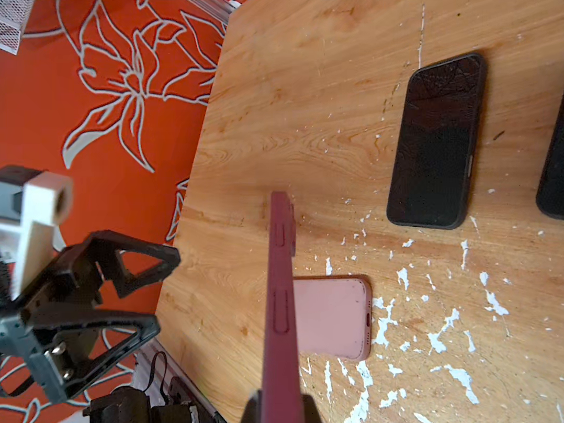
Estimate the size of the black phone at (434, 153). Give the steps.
Physical span ≈ 15.0 cm
Edge pixels: (424, 226), (449, 59)
Span in pixels = √((449 − 424)² + (226 − 59)²) = 169 px
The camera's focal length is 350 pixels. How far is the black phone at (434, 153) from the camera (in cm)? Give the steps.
Distance from the camera = focal length × physical span ÷ span in pixels = 350 × 15.0 ÷ 169 = 31.1 cm
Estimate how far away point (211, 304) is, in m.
0.593
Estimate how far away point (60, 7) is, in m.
0.677
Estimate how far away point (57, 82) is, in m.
0.682
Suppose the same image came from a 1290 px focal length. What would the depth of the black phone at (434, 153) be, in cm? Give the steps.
Distance from the camera = focal length × physical span ÷ span in pixels = 1290 × 15.0 ÷ 169 = 114.5 cm
